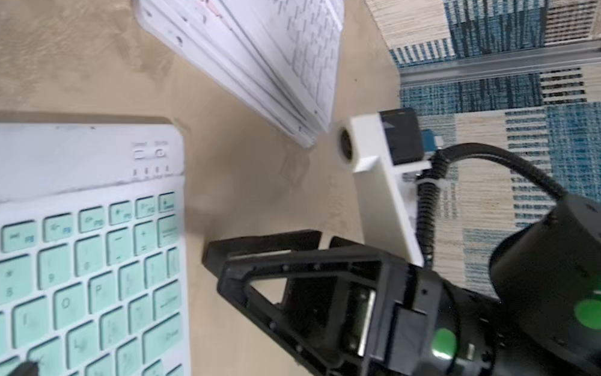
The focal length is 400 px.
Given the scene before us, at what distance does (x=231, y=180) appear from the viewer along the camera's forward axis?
0.262 m

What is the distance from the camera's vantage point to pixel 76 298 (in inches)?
6.40

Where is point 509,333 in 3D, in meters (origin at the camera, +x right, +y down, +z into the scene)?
(0.107, 0.069, 0.249)

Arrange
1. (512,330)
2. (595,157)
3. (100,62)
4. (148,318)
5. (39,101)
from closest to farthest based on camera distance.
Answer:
(39,101) < (100,62) < (148,318) < (512,330) < (595,157)

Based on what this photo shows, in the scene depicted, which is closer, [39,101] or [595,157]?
[39,101]

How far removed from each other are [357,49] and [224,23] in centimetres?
35.7

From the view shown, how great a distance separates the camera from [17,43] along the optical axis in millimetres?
130

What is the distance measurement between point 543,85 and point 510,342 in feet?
2.365

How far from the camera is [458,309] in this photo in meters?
0.239

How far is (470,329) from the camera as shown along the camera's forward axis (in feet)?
0.785

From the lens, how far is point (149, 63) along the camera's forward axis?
0.190 m

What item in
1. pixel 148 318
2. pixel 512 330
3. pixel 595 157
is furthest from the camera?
pixel 595 157

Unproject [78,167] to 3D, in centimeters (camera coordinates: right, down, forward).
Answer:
(-9.4, -0.8, 15.8)

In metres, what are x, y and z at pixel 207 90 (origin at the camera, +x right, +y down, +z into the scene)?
(-0.057, -0.055, 0.233)

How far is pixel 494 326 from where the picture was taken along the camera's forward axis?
0.814 feet

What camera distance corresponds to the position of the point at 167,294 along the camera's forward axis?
0.701 feet

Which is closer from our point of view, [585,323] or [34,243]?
[34,243]

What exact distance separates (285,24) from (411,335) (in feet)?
0.678

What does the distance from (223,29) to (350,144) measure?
0.106 metres

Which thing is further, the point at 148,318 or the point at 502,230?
the point at 502,230

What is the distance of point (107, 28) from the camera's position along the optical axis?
16.6 centimetres

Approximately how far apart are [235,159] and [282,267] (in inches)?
3.20

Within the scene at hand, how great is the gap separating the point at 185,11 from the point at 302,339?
170 mm
